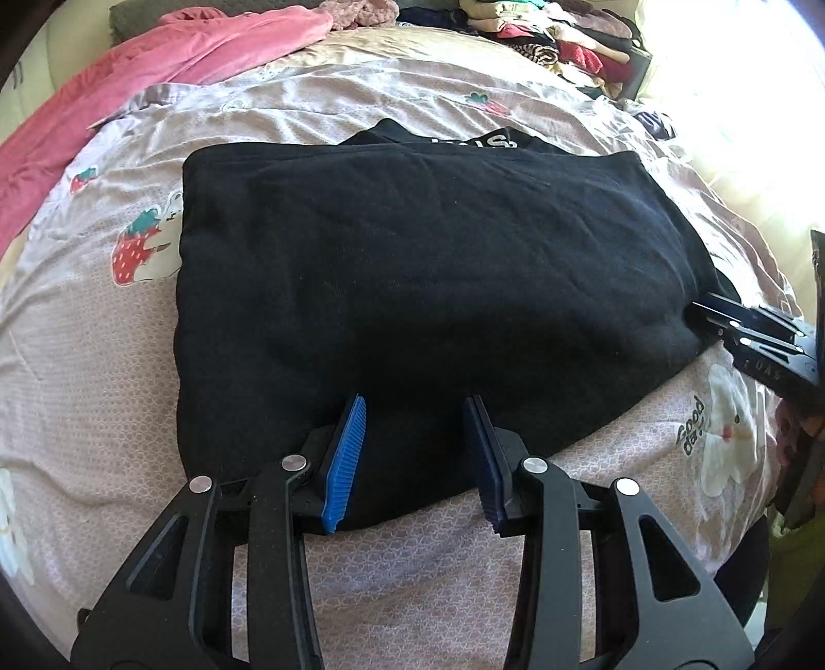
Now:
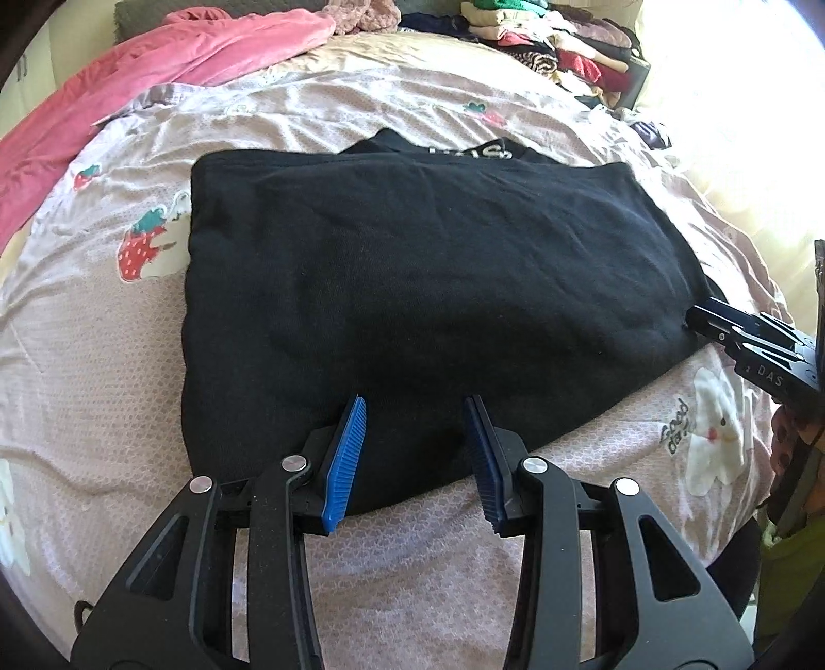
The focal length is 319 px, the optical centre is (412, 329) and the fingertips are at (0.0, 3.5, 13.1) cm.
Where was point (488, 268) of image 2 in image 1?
[494, 265]
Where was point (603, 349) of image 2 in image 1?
[616, 348]
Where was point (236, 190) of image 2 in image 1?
[230, 188]
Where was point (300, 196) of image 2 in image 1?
[297, 191]
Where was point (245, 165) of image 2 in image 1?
[240, 161]
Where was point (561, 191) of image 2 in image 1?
[569, 182]
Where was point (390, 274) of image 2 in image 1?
[391, 273]
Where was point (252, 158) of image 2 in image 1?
[247, 153]
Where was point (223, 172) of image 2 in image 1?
[217, 169]
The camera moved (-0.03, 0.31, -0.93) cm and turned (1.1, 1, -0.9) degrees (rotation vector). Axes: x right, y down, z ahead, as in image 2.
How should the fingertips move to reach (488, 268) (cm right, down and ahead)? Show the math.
Match in image 1: (494, 265)
Lens distortion: small
Without the rotation = (494, 265) rotated by (-1.1, -1, 0.9) degrees = (489, 273)
Disparity in y = 273 - 268 = 5 px, too small to triangulate
Depth by eye ~ 15.7 cm
Right of the camera ~ 3.9 cm
Down from the camera ~ -3.1 cm
From the fingertips = (right, down, depth) - fingertips = (3.9, -3.1, 15.7) - (0.0, 3.5, 13.1) = (3.9, -6.6, 2.6) cm
Would closing now pinch that exact spot? no
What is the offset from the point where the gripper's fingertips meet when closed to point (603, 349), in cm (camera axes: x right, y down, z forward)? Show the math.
Match in image 1: (616, 348)
Lens distortion: too large to triangulate
Depth by eye ~ 14.4 cm
Right of the camera ~ 9.9 cm
Down from the camera ~ 1.0 cm
From the fingertips = (right, down, depth) - fingertips = (9.9, 1.0, 14.4) - (0.0, 3.5, 13.1) = (9.9, -2.5, 1.3) cm
Would closing now pinch that exact spot? no
